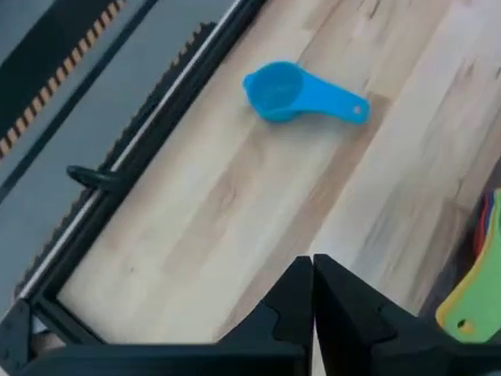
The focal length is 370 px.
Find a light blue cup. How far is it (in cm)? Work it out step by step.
Position in the image: (287, 92)
Opposite edges: (245, 91), (349, 92)
Size in pixels = √((349 − 245)² + (92 − 91)²) = 104 px
Actual size ≈ 11.4 cm
Depth = focal length × actual size / size in pixels = 370 × 11.4 / 104 = 40.6 cm
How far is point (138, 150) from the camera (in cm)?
43.5
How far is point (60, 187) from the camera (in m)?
1.576
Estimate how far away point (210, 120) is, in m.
0.449
